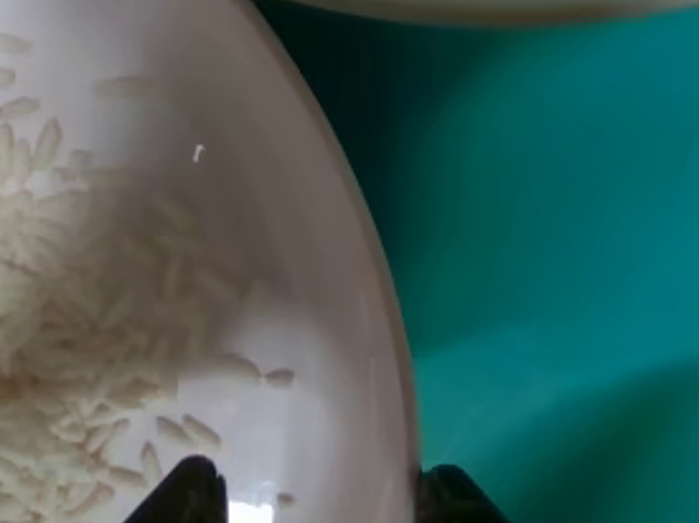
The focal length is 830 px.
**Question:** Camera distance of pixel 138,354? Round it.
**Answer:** roughly 10 centimeters

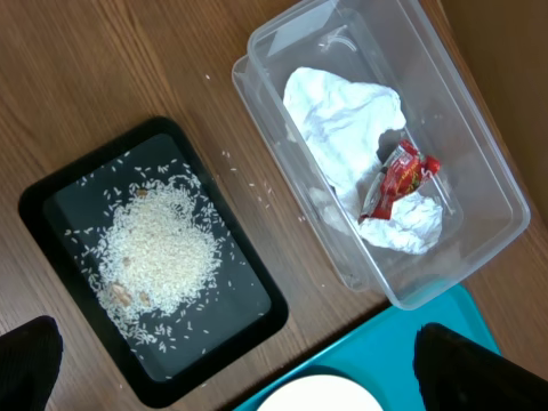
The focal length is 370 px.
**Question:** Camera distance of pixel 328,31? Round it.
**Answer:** roughly 47 centimeters

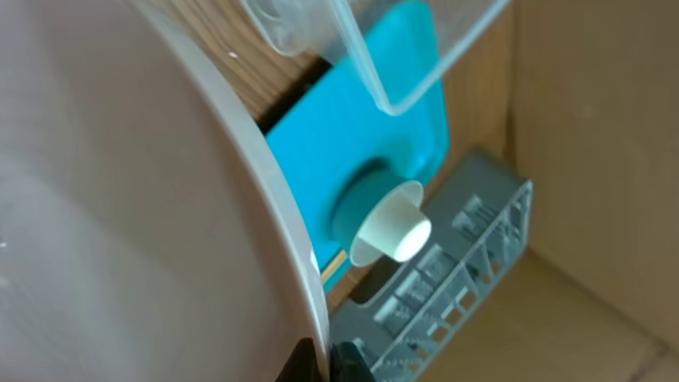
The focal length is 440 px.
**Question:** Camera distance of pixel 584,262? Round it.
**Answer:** roughly 99 centimeters

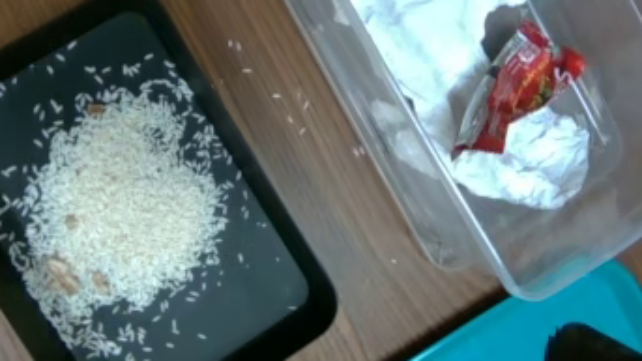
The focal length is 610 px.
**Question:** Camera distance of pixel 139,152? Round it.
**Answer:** roughly 42 centimeters

